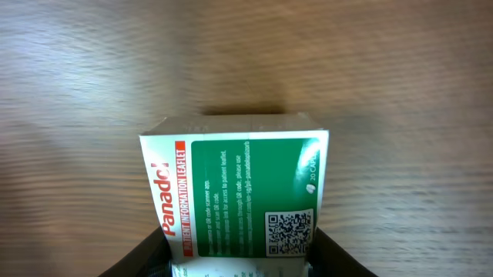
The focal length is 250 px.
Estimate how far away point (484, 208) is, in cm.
9.9
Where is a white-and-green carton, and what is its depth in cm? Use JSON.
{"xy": [235, 165], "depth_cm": 6.6}
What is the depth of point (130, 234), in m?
0.122
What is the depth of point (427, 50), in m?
0.085
